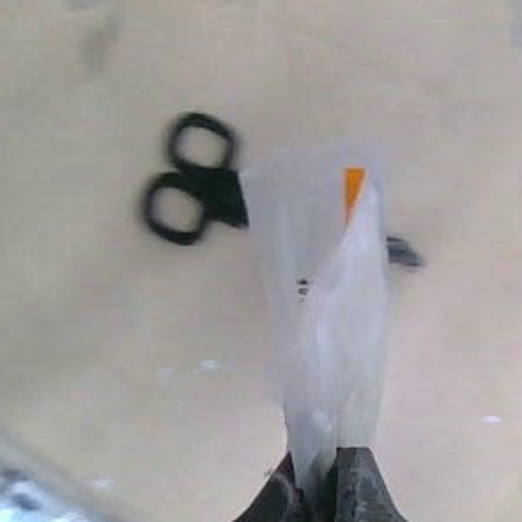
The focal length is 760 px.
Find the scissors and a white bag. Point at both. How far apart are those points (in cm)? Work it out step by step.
Scissors: at (209, 184), depth: about 35.6 cm
White bag: at (314, 197), depth: about 17.3 cm
Difference across the image: about 7.5 cm
Depth difference = 35.6 - 17.3 = 18.3 cm
Straight-line distance = sqrt(difference across the image^2 + depth difference^2) = sqrt(7.5^2 + 18.3^2) = 19.8 cm
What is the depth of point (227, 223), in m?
0.363
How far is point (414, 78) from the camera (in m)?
0.411
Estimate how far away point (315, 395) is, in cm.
13.4
